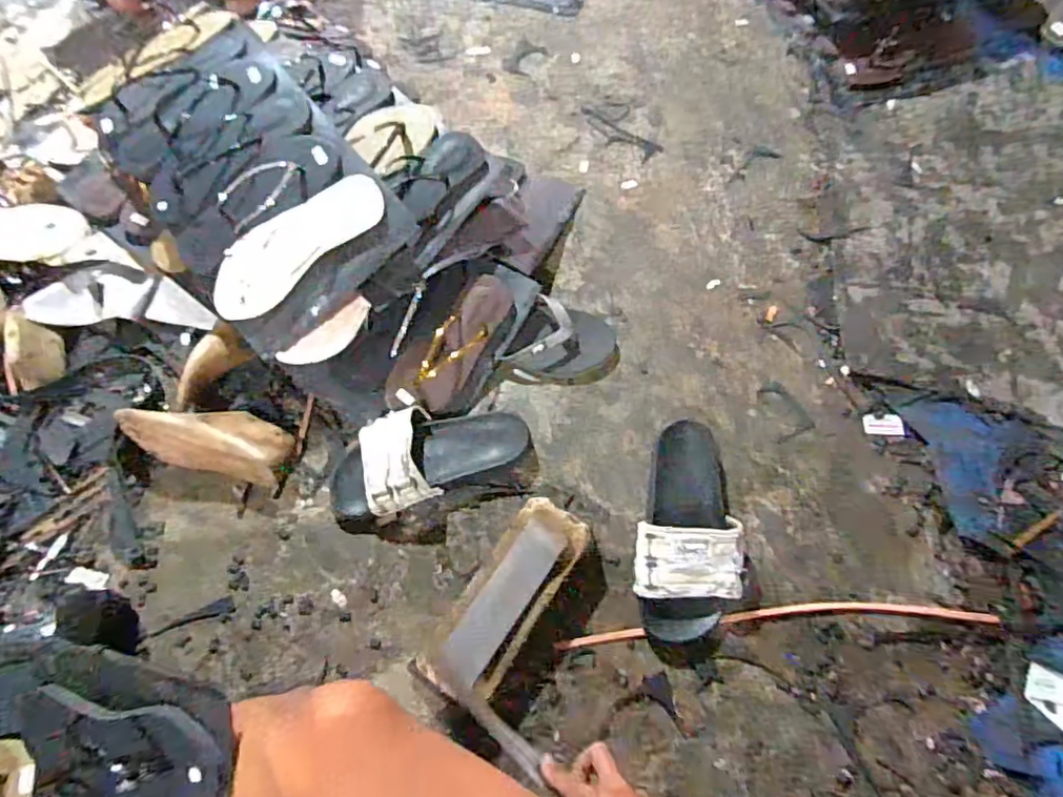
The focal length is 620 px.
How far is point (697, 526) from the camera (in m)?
0.690
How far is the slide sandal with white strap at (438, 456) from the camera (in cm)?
79.0
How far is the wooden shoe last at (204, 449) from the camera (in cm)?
80.7
